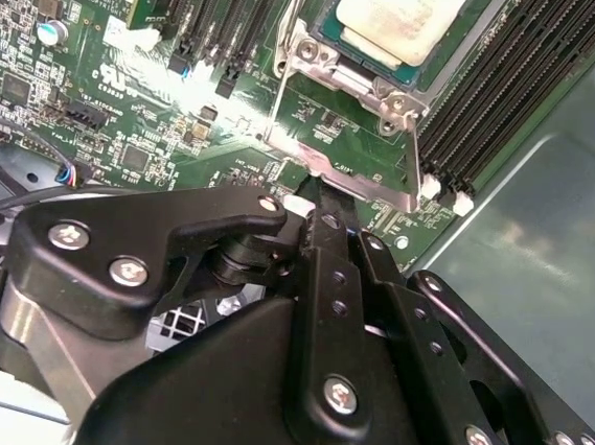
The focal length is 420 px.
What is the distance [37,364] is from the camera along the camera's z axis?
0.069m

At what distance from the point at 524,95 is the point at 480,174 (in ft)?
0.135

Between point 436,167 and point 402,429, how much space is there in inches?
5.84

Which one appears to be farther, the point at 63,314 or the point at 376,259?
the point at 376,259

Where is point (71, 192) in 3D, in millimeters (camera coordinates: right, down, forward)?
(-110, -15, 201)

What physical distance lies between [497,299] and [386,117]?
9.5cm

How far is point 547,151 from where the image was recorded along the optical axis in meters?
0.188

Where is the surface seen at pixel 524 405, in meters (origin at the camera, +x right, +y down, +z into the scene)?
(0.048, 0.039, 0.088)

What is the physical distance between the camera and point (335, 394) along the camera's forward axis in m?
0.062

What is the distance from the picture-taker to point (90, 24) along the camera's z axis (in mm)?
170

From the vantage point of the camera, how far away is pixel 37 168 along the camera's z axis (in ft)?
0.721

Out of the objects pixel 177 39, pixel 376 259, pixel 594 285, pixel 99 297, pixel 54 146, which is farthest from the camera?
pixel 54 146

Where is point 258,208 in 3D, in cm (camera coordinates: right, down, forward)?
(-1.0, -0.4, 11.2)

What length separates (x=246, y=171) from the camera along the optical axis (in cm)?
20.9

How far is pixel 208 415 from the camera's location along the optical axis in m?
0.057

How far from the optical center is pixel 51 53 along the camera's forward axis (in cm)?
17.6

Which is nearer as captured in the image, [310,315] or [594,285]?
[310,315]

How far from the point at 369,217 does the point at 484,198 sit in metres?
0.059

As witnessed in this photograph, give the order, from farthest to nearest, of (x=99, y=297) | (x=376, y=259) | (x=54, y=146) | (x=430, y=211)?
1. (x=430, y=211)
2. (x=54, y=146)
3. (x=376, y=259)
4. (x=99, y=297)

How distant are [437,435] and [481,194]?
0.170 m

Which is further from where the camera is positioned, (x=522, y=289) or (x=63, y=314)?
(x=522, y=289)

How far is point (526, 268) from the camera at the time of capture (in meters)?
0.173
